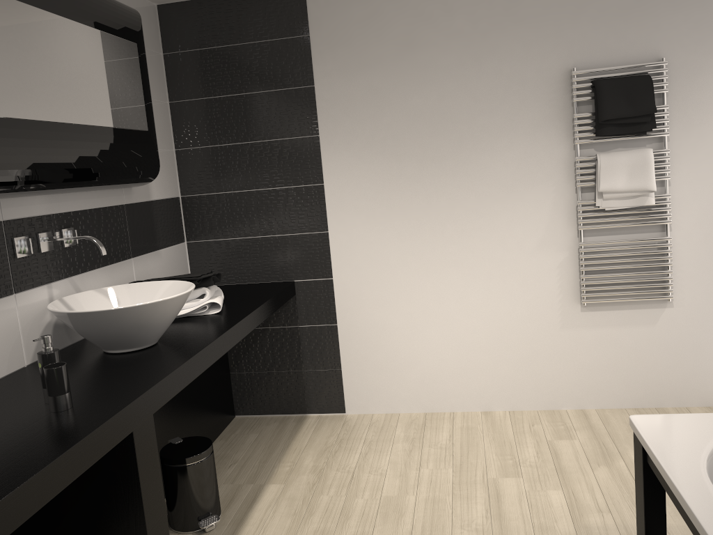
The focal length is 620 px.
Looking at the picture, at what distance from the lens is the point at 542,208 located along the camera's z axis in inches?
134

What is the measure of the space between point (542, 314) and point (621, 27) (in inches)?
62.5

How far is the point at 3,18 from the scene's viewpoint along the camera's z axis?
1.98 metres

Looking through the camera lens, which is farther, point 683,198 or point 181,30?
point 181,30

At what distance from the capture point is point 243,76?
3.58 metres

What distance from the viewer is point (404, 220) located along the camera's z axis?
11.6ft

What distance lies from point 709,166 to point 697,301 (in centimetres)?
73

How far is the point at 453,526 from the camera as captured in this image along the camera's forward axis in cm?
252

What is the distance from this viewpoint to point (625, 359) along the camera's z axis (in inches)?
136

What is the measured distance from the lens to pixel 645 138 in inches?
129

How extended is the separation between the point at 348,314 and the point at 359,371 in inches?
14.0

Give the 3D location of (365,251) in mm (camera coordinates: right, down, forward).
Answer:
(55, 27, 3608)

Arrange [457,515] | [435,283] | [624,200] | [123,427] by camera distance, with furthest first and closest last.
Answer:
[435,283] → [624,200] → [457,515] → [123,427]

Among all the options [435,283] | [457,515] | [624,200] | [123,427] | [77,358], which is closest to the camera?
[123,427]

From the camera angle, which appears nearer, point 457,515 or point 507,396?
point 457,515

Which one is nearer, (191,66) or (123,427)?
(123,427)

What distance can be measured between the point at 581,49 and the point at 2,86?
8.90 ft

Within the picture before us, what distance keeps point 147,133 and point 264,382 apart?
5.61 ft

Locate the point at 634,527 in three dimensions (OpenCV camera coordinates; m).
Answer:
(1.08, 1.09, 2.40)

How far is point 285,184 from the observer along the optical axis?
3.63m

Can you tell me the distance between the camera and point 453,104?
11.2 ft

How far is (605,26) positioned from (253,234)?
7.39ft

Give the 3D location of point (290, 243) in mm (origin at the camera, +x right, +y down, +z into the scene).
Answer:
(-391, -22, 3670)
